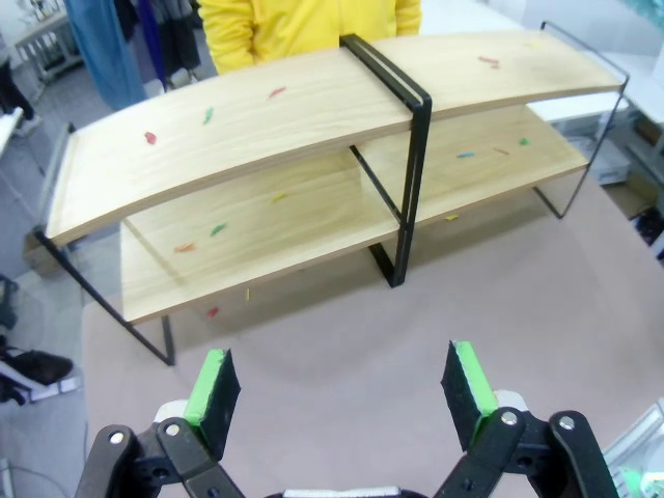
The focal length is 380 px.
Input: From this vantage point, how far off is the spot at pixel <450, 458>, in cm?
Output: 47.4 cm, roughly.
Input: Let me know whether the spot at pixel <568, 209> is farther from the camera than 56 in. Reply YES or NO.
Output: NO
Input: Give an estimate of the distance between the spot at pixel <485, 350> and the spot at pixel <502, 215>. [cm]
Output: Close to 29.7 cm.
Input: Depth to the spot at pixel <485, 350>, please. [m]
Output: Close to 0.563 m.
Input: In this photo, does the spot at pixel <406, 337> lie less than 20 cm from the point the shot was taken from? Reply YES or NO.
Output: NO
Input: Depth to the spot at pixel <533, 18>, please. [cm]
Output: Estimated at 137.0 cm.
